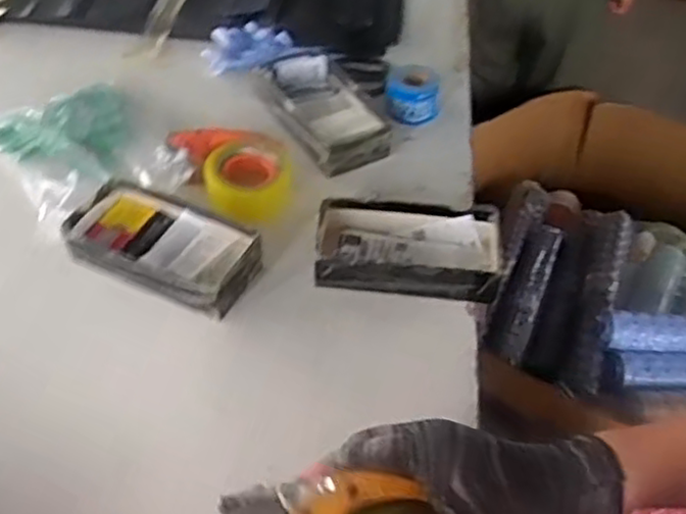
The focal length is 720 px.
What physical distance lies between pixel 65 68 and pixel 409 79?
0.567 m

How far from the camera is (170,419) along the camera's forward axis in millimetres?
743

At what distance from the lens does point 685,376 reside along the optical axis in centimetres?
111.1

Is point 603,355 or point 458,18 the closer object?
point 603,355

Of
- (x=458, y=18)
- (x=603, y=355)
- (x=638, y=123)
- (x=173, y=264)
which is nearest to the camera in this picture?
(x=173, y=264)

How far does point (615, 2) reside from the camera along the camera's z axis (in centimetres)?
177.9

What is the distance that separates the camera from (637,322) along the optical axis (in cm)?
114.6

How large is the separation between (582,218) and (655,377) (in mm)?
492

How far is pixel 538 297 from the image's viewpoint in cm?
128.4

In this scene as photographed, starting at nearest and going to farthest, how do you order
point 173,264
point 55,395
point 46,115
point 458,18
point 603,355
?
point 55,395 < point 173,264 < point 46,115 < point 603,355 < point 458,18

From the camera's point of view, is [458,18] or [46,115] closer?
[46,115]

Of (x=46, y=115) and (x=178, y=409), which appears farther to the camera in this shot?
(x=46, y=115)

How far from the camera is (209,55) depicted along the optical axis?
119.1 cm

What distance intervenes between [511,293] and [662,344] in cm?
26.3

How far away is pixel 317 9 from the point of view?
1.402m

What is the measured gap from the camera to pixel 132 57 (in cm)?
124.2

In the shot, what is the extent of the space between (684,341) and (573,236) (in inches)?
14.81

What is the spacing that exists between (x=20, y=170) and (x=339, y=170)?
0.434 meters

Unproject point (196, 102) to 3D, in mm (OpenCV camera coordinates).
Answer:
(-239, -253, 1173)

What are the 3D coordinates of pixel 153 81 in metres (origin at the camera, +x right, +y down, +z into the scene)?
(-0.312, -0.290, 1.184)

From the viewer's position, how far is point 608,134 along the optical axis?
1674 mm

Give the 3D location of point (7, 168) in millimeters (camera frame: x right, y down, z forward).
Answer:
(-458, -121, 982)

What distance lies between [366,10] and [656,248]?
723 mm
